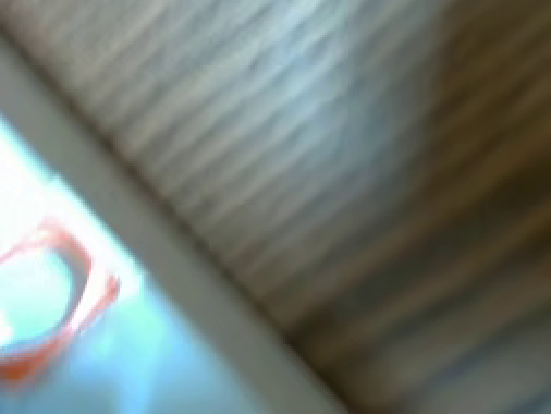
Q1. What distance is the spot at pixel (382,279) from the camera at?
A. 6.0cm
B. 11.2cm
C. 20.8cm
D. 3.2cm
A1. B. 11.2cm

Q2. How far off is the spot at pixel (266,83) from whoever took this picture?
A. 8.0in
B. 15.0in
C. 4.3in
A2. C. 4.3in

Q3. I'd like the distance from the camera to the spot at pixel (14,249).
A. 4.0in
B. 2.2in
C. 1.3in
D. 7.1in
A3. A. 4.0in

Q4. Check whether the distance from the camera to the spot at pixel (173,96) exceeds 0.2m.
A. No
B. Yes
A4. A. No

